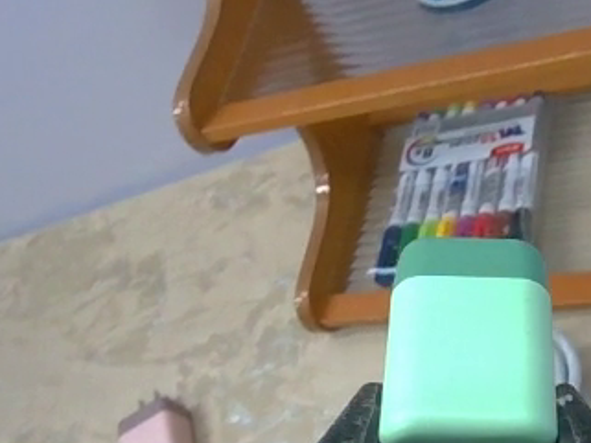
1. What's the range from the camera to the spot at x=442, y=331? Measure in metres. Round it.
Approx. 0.12 m
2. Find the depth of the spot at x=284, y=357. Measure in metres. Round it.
Approx. 0.55 m
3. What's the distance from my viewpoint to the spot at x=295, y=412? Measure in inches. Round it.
Approx. 20 in
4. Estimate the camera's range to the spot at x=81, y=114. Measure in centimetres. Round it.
Approx. 68 cm
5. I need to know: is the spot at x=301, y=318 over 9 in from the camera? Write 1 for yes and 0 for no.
1
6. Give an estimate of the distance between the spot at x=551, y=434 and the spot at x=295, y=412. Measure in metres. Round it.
Approx. 0.42 m
